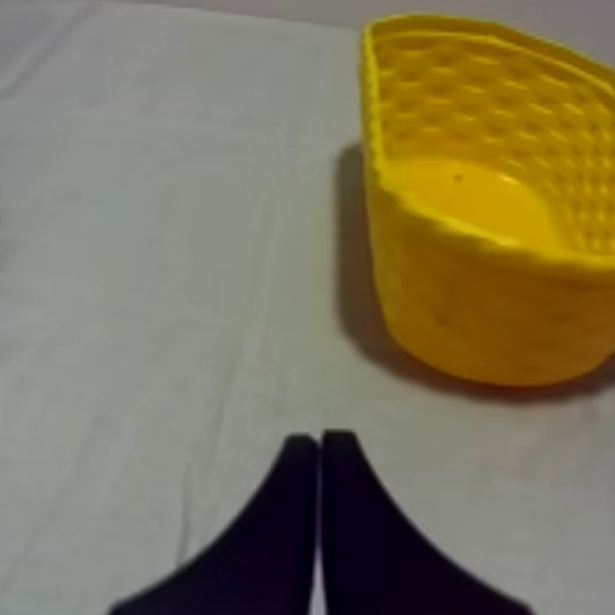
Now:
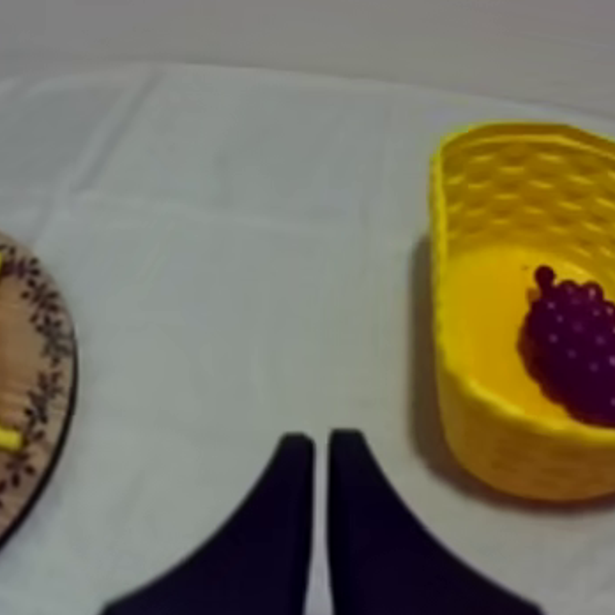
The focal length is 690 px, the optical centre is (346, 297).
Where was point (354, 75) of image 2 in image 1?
[285, 16]
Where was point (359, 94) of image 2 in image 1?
[289, 32]
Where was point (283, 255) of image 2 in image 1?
[209, 155]
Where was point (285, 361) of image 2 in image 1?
[208, 245]
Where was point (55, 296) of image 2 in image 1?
out of view
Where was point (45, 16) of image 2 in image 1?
out of view
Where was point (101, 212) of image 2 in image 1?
[24, 116]
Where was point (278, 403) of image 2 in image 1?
[199, 283]
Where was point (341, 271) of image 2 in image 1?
[269, 170]
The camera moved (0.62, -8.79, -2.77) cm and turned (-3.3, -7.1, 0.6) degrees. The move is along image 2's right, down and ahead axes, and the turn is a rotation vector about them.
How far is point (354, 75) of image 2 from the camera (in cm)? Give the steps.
Same point in image 1: (285, 16)
Lens distortion: too large to triangulate
Depth ≈ 60.6 cm
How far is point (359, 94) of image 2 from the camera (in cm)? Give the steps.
Same point in image 1: (289, 32)
Lens distortion: too large to triangulate
Depth ≈ 59.3 cm
